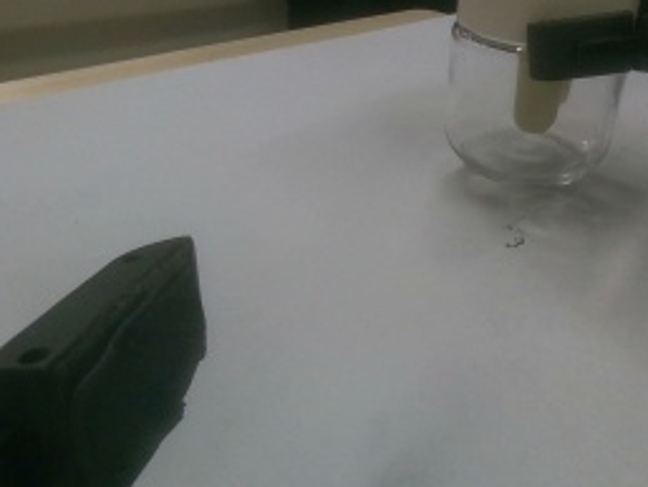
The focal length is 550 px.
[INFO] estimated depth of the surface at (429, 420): 17.8 centimetres
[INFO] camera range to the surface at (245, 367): 19.6 centimetres
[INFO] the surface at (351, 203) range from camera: 28.3 centimetres
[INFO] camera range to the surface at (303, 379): 19.2 centimetres
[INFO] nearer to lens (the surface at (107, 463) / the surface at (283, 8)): the surface at (107, 463)
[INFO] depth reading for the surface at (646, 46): 19.4 centimetres
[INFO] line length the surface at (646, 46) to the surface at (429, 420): 16.1 centimetres
